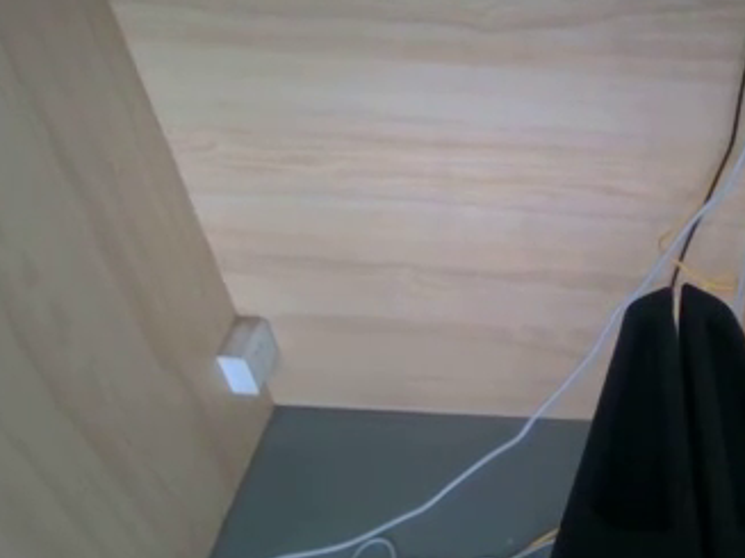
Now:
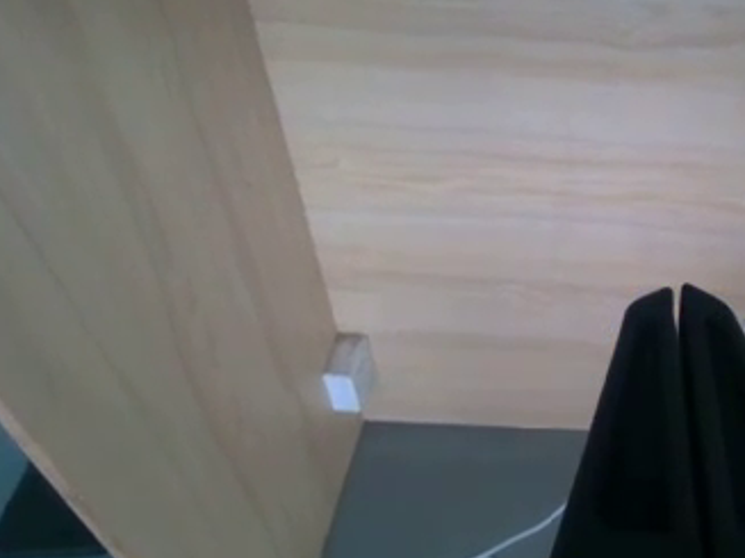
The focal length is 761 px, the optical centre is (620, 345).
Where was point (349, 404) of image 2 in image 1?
[247, 386]
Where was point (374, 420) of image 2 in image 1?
[283, 403]
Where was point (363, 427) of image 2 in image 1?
[273, 410]
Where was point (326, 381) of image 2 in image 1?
[221, 364]
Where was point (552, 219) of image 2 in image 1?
[432, 202]
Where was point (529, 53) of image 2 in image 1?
[385, 34]
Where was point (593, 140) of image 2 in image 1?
[460, 122]
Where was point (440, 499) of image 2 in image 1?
[344, 483]
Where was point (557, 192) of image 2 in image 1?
[432, 175]
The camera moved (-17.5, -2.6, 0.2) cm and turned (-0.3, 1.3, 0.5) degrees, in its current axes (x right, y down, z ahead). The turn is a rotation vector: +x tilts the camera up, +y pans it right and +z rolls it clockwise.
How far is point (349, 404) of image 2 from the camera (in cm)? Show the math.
Same point in image 1: (247, 386)
Lens distortion: small
Without the rotation = (247, 386) rotated by (0.3, -1.3, -0.5) degrees = (226, 386)
Disparity in x = 226 - 349 = -123 px
Pixels from centre = 226 - 620 = -394 px
Depth = (focal length · move right - pixels from centre · move ahead) / disparity = (761 · (-17.5) - (-394) · 0.2) / (-123) = (-13317.5 - (-78.8)) / (-123) = -13238.7 / (-123) = 107.6 cm
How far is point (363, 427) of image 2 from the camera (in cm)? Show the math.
Same point in image 1: (273, 410)
Lens distortion: small
Without the rotation = (273, 410) rotated by (0.3, -1.3, -0.5) degrees = (253, 410)
Disparity in x = 253 - 363 = -110 px
Pixels from centre = 253 - 620 = -367 px
Depth = (focal length · move right - pixels from centre · move ahead) / disparity = (761 · (-17.5) - (-367) · 0.2) / (-110) = (-13317.5 - (-73.4)) / (-110) = -13244.1 / (-110) = 120.4 cm
